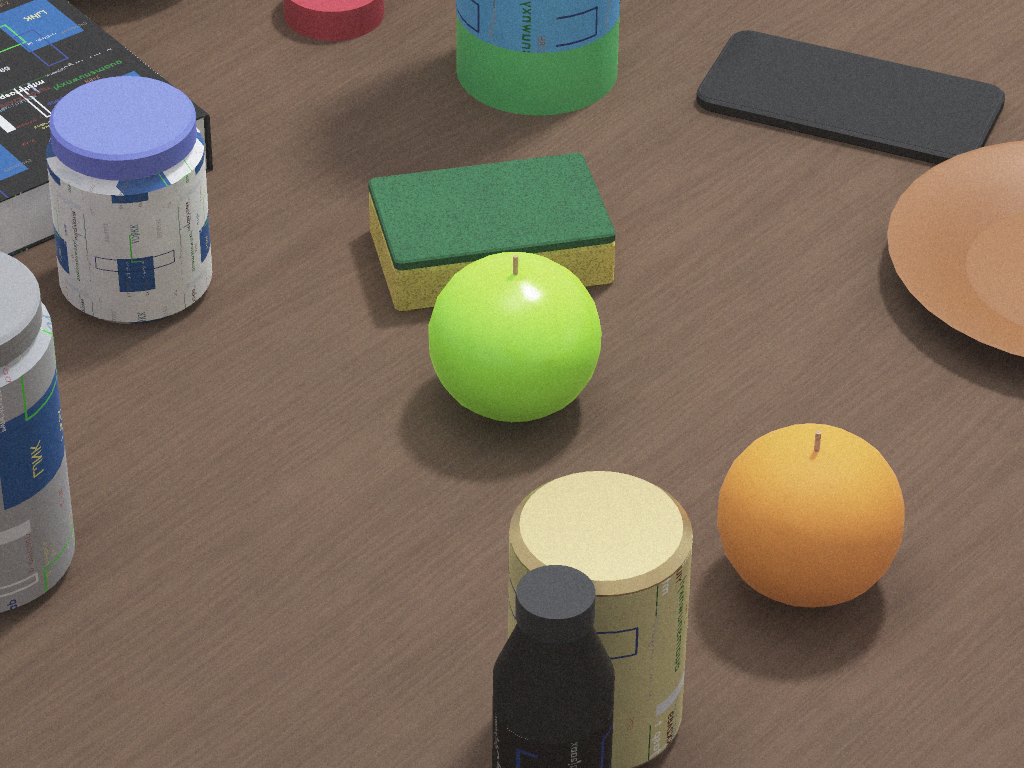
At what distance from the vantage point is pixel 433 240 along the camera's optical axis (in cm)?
154.3

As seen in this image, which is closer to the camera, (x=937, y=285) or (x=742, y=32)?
(x=937, y=285)

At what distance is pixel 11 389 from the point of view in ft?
4.287

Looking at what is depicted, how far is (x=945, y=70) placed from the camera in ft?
5.643

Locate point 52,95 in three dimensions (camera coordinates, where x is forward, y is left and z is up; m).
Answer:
(1.630, 0.238, 0.149)

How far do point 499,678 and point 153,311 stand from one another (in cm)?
39.4

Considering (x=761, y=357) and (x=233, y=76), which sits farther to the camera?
(x=233, y=76)

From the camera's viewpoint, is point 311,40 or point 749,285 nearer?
point 749,285

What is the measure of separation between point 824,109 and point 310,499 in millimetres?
401

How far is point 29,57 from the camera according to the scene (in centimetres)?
165.7

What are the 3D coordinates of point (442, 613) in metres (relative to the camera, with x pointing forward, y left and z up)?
(1.386, 0.031, -0.101)

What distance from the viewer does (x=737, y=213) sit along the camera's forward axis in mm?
1617

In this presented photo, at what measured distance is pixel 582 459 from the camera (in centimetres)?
146.7

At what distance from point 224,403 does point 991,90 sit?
47.0 centimetres

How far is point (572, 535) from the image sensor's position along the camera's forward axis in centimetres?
126.3

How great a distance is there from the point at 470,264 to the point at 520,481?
0.346 ft

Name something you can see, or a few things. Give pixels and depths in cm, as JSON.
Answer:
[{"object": "phone", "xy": [850, 97], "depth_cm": 168.4}, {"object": "jar", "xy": [129, 200], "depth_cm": 148.7}]

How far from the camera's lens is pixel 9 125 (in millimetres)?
1609
